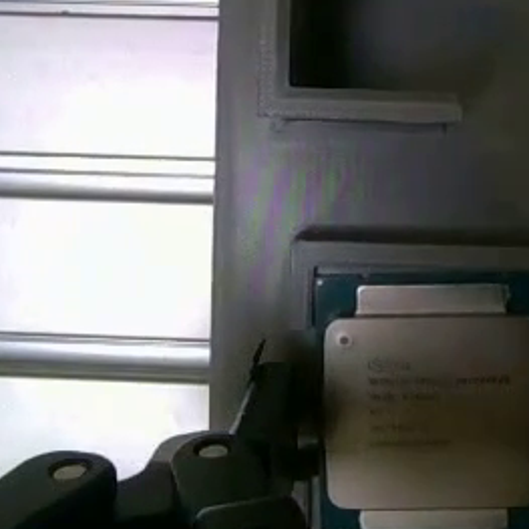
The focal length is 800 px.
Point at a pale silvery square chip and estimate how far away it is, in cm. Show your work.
Location: (435, 399)
Opposite edges: (433, 318), (433, 507)
Apparent span = 507 - 318 = 189 px
Physical span: about 3.7 cm
Distance = focal length * physical span / apparent span = 800 * 3.7 / 189 = 15.7 cm
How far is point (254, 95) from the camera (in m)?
0.16
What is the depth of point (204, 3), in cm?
17.2
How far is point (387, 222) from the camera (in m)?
0.16
